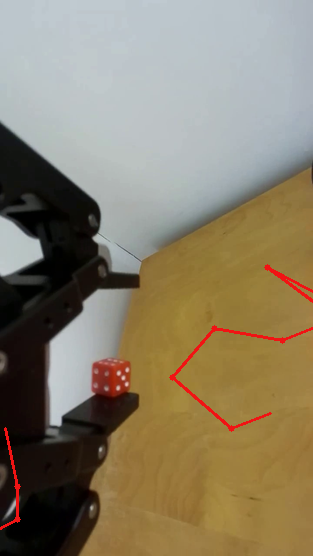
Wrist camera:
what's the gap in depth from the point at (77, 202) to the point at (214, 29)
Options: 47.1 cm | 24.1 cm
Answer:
24.1 cm
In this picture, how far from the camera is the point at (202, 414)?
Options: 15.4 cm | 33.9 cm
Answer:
33.9 cm
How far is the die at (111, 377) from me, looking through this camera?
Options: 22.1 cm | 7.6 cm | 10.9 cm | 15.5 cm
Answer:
15.5 cm
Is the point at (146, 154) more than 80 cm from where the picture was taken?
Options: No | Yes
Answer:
No
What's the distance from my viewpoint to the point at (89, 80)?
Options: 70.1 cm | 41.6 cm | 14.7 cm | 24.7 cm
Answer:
41.6 cm
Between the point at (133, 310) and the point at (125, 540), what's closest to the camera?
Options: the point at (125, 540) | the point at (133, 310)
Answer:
the point at (125, 540)
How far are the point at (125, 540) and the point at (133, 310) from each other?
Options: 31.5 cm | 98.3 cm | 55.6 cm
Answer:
31.5 cm
